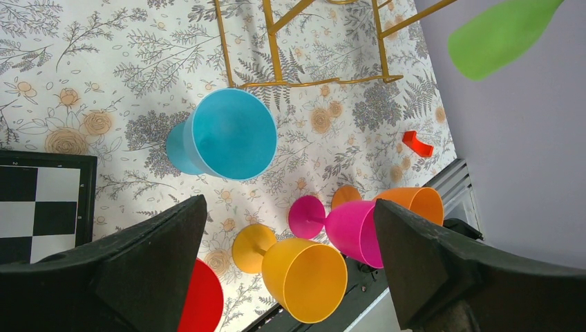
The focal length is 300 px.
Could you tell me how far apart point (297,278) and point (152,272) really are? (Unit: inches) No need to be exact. 12 in.
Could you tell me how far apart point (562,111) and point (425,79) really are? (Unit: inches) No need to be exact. 10 in.
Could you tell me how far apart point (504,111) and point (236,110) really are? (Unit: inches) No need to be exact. 25 in.
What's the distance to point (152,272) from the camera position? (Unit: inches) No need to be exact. 4 in.
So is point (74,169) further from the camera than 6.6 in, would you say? Yes.
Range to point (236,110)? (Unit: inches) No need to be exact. 12 in.
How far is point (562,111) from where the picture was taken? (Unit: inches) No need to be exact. 23 in.
